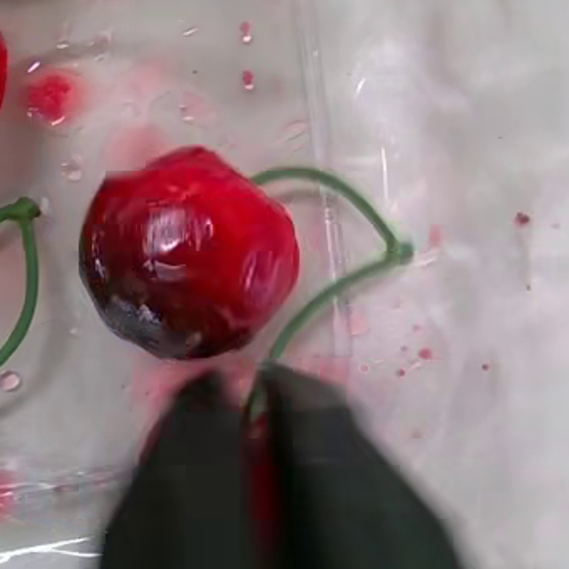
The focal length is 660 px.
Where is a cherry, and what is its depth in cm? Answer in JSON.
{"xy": [189, 253], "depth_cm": 8.7}
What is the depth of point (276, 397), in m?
0.089
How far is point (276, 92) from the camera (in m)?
0.107
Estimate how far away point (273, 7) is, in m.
0.105
